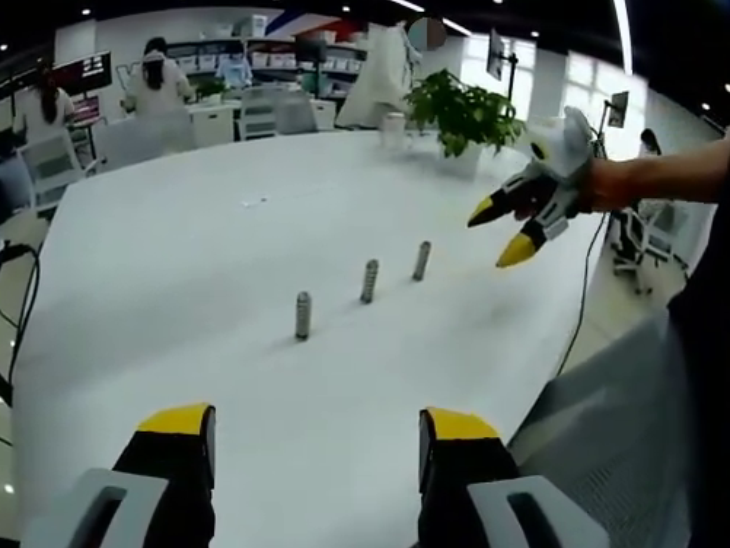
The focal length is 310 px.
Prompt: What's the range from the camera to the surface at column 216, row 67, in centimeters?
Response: 404.7 centimeters

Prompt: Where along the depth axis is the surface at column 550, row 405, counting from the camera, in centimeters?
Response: 27.8 centimeters

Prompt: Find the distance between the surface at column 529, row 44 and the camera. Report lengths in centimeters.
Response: 388.1 centimeters

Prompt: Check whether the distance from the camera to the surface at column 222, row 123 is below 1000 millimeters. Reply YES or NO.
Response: NO

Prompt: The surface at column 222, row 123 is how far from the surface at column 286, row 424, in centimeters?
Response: 305.4 centimeters

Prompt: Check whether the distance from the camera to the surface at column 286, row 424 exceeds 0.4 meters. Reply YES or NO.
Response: NO

